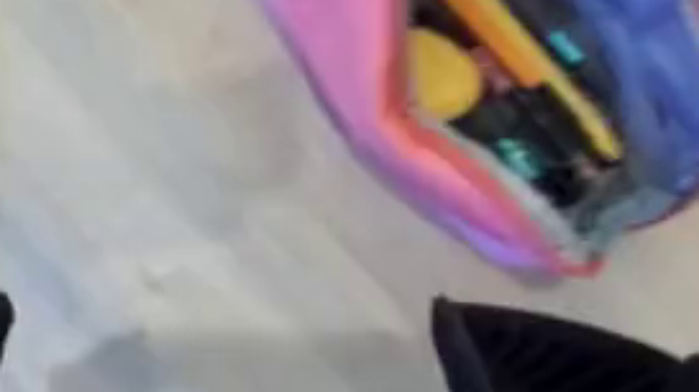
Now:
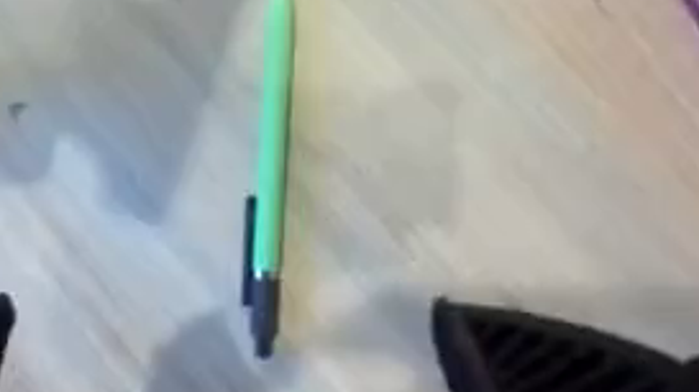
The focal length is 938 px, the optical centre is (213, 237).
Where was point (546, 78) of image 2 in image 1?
[175, 90]
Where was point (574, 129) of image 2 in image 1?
[197, 133]
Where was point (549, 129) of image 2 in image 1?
[177, 133]
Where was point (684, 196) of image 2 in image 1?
[281, 189]
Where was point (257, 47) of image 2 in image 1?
out of view
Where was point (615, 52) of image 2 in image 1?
[229, 71]
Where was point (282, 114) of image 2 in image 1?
out of view
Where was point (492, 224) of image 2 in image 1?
[131, 212]
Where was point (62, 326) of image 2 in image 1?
out of view
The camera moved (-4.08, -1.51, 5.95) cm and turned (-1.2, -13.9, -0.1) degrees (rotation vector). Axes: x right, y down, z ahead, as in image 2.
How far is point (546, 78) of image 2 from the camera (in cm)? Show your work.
In image 1: (175, 90)
Lens distortion: small
Corrected for the turn = (175, 90) rotated by (1.2, 13.9, 0.1) degrees = (406, 67)
Disparity in x = 406 − 546 = -140 px
Pixels from centre = 406 − 213 = 193 px
Depth = (focal length × move right − pixels from centre × move ahead) ÷ disparity = (938 × (-4.08) − 193 × 5.95) ÷ (-140) = (-3827.04 − 1148.35) ÷ (-140) = -4975.39 ÷ (-140) = 35.5 cm
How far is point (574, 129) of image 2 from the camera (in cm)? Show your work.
In image 1: (197, 133)
Lens distortion: small
Corrected for the turn = (197, 133) rotated by (1.2, 13.9, 0.1) degrees = (429, 110)
Disparity in x = 429 − 574 = -145 px
Pixels from centre = 429 − 213 = 216 px
Depth = (focal length × move right − pixels from centre × move ahead) ÷ disparity = (938 × (-4.08) − 216 × 5.95) ÷ (-145) = (-3827.04 − 1285.2) ÷ (-145) = -5112.24 ÷ (-145) = 35.3 cm
